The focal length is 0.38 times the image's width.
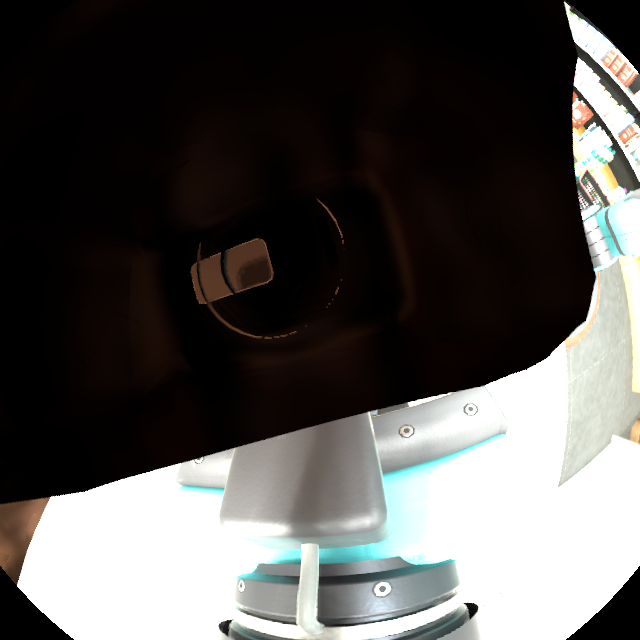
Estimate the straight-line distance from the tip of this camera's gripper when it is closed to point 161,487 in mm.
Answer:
253

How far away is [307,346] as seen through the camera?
5.7 centimetres

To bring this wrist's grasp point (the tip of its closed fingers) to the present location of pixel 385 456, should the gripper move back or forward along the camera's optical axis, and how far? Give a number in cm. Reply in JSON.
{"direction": "back", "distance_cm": 10.2}

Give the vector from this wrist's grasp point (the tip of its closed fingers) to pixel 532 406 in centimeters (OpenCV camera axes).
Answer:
(24.2, 8.8, 3.5)

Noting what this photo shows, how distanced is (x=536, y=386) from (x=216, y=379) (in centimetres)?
31.6

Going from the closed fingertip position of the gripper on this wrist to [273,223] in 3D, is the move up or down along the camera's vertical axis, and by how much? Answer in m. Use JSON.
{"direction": "up", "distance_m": 0.038}

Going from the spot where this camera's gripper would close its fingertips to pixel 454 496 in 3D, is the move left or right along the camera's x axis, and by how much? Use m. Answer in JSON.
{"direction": "right", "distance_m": 0.025}

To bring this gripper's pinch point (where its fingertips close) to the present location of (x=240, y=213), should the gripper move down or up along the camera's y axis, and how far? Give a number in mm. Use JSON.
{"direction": "up", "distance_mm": 41}

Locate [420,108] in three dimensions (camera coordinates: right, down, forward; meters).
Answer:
(0.013, -0.028, 0.021)

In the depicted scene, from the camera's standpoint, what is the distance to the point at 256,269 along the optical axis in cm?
6.0

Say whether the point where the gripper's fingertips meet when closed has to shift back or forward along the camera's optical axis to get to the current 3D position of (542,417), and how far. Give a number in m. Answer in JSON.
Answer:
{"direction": "forward", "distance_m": 0.032}

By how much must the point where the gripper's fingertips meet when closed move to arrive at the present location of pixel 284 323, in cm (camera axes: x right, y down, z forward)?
(-1.5, -1.2, -9.7)

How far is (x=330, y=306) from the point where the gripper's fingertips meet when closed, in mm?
99

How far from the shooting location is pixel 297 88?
0.022 metres

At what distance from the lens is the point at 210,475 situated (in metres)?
0.063

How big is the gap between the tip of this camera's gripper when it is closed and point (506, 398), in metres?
0.214

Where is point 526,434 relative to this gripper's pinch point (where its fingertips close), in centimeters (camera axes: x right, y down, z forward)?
(24.1, 12.3, 3.4)

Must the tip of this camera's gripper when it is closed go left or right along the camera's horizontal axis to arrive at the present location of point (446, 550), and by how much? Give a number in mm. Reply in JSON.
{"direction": "right", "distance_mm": 21}

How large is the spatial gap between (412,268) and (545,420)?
322mm

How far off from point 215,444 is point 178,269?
0.062 metres
